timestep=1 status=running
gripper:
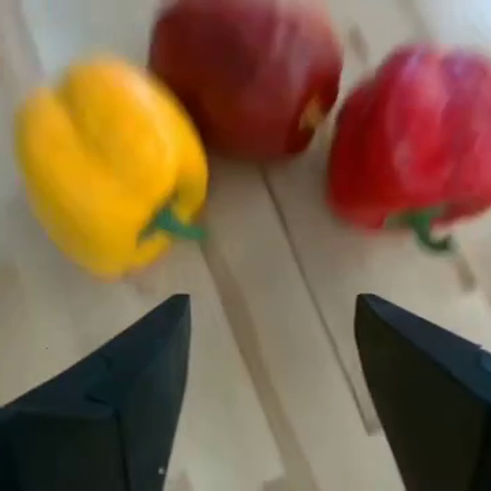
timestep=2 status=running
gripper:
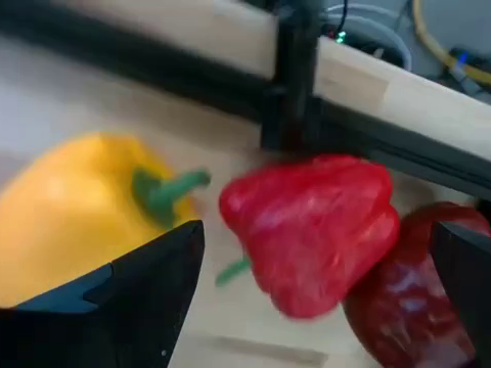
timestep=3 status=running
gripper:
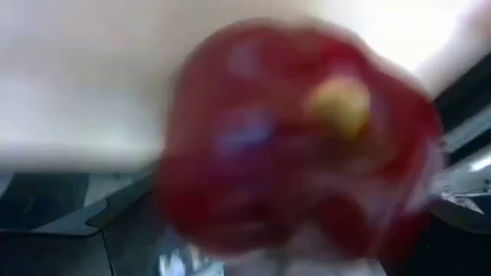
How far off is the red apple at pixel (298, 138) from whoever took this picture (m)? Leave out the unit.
0.083
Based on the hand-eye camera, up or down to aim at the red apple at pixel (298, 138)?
up
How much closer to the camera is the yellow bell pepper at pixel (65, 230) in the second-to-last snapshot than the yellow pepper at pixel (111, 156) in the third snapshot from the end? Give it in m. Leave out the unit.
0.036
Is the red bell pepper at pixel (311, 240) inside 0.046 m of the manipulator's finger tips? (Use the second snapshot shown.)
yes
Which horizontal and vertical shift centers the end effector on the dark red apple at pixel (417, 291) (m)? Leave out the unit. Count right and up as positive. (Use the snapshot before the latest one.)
(0.050, -0.050)
